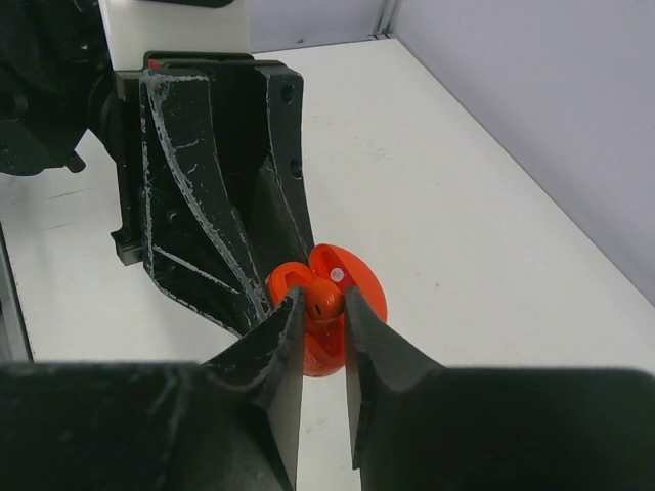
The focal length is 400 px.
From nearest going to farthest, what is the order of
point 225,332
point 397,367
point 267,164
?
1. point 397,367
2. point 267,164
3. point 225,332

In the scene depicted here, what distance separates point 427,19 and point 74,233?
698mm

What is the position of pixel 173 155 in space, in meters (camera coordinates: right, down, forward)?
(-0.056, -0.033, 0.144)

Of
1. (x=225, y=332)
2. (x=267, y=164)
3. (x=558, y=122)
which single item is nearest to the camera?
(x=267, y=164)

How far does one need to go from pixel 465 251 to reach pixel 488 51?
0.369 meters

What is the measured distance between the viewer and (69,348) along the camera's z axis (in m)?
0.359

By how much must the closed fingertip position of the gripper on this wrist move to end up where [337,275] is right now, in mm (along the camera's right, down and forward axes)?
(5, -6, 15)

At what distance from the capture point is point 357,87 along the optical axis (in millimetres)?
676

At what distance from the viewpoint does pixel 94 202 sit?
44.4cm

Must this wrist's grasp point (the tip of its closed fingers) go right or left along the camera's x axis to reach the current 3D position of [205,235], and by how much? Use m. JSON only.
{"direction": "left", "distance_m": 0.053}

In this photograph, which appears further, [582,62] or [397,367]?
[582,62]

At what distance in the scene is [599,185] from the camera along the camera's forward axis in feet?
1.905

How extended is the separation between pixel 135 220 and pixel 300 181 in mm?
78

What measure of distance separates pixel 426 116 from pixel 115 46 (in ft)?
1.979

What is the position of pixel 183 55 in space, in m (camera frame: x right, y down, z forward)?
(-0.058, -0.077, 0.158)

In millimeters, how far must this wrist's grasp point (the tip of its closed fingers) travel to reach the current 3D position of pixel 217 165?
66

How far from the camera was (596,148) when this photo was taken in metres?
0.570

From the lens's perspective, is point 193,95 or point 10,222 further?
point 10,222

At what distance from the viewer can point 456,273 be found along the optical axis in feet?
1.662

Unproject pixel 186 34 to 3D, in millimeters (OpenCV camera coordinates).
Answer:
(-56, -84, 156)

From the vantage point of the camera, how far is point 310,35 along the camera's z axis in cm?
79.1

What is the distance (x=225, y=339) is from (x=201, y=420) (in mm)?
377

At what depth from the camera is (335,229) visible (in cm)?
50.0

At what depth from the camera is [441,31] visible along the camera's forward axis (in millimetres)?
727

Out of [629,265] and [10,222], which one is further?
[629,265]

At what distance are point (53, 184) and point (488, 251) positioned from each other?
0.541 m

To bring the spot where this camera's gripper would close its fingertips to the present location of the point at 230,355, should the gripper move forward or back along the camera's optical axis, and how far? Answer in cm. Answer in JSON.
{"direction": "back", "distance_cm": 6.6}
